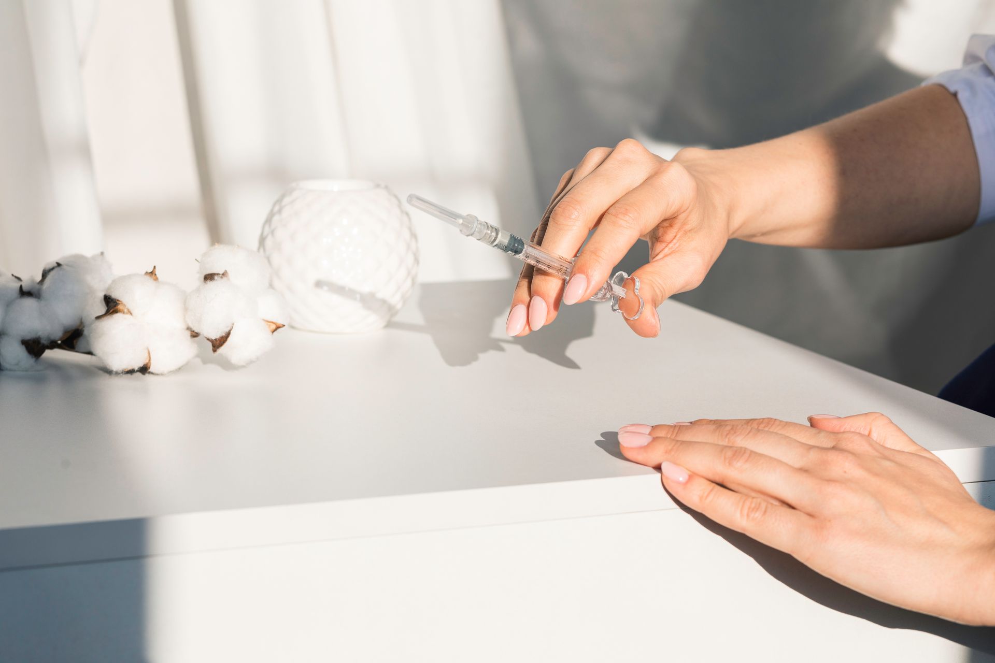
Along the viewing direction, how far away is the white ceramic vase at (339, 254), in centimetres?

79.5 cm

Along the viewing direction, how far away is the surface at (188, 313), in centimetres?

71.3 cm

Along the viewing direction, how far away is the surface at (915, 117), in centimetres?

97.9 cm

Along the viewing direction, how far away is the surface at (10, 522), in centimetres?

56.8 cm

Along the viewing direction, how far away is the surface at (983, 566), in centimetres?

61.9 cm

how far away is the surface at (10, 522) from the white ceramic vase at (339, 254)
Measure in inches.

11.5 in

